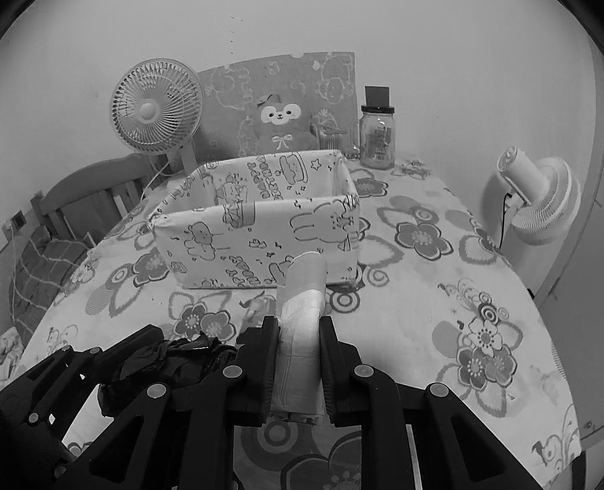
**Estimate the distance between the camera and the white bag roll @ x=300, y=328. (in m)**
0.109 m.

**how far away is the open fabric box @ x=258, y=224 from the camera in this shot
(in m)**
0.202 m.

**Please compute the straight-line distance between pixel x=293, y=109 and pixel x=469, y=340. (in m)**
0.546 m.

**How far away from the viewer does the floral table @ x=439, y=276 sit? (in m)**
0.245 m.

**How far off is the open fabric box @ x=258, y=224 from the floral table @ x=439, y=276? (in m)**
0.201 m.

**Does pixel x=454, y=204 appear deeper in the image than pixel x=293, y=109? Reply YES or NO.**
NO.

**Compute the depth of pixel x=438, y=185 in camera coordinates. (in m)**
0.440 m.

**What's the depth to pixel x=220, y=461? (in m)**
0.040 m.

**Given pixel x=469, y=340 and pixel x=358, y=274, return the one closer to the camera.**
Pixel x=469, y=340.

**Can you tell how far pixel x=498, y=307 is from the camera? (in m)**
0.197 m.

